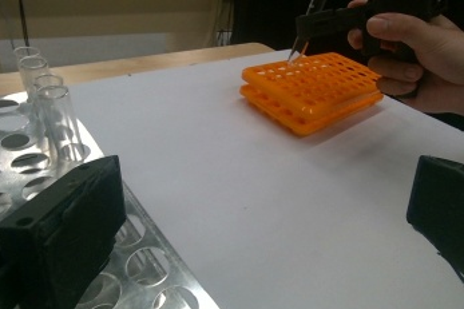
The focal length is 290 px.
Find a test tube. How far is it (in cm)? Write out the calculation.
Position in the image: (52, 96)
Edges: (49, 86), (72, 160)
Size in the image = sqrt((72 - 49)^2 + (160 - 86)^2) = 77 px
Actual size: about 4.5 cm
Distance = focal length * actual size / size in the image = 290 * 4.5 / 77 = 16.9 cm
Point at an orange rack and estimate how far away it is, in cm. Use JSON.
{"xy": [309, 91], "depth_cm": 38.3}
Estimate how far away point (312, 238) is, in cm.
25.2
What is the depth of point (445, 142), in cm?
44.3
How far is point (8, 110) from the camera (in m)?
0.197
